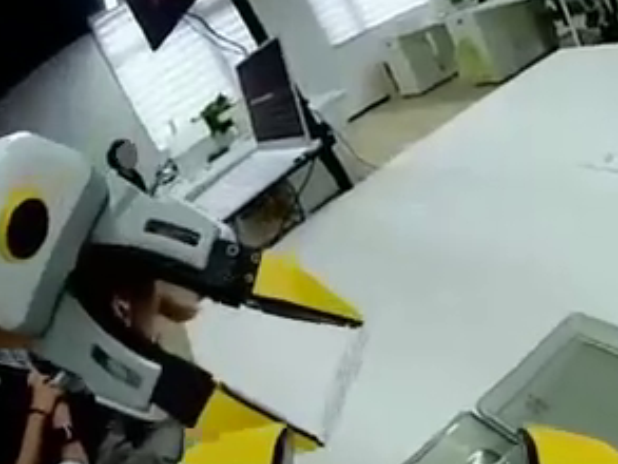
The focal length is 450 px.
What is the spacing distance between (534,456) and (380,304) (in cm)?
44.8

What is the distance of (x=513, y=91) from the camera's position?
943 millimetres

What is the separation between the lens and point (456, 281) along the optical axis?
0.479m

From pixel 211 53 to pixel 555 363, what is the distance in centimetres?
464.8

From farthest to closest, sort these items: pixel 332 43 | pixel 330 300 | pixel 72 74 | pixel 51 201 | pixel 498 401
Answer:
pixel 332 43, pixel 72 74, pixel 498 401, pixel 330 300, pixel 51 201

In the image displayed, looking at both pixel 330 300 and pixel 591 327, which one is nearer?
pixel 330 300

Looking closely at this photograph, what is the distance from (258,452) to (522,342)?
0.329 metres

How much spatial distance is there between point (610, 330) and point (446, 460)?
0.157 m

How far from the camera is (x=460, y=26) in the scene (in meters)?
3.686

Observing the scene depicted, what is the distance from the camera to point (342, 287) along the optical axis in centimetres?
60.2

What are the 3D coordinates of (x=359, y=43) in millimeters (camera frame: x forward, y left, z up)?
(4761, -521, 2163)

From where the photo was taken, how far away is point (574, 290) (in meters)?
0.360

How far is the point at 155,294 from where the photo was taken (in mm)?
219

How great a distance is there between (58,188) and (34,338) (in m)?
0.066

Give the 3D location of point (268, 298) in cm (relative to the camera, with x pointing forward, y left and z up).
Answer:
(17.9, 1.7, -2.7)

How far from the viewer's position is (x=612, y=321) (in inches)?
11.99

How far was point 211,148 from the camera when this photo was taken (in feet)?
9.598

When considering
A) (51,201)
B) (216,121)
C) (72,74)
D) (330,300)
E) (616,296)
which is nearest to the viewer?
(51,201)

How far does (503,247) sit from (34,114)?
4.563m

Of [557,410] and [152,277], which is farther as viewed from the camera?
[557,410]

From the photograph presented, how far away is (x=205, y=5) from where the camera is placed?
415.8 cm

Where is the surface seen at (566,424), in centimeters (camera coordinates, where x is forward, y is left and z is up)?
(24.2, -16.7, -13.2)

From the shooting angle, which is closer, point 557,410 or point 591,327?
point 557,410
